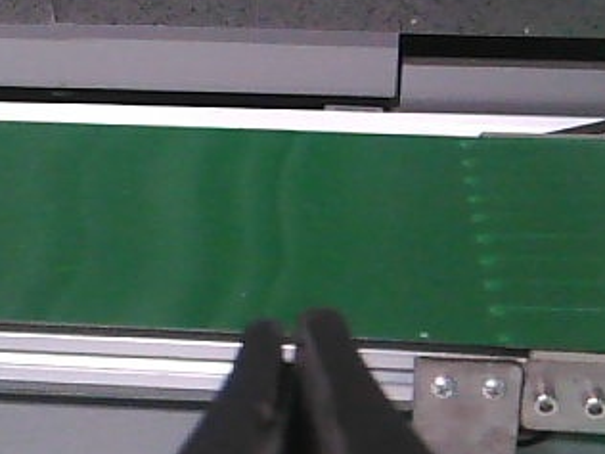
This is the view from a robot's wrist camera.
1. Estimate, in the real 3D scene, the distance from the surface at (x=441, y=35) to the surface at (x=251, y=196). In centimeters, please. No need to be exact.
27
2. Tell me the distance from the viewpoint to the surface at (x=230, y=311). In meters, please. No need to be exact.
0.32
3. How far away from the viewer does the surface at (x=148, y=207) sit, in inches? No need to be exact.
15
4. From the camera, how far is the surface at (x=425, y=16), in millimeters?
569
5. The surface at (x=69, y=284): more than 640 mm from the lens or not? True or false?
false
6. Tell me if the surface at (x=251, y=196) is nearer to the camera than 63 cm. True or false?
true
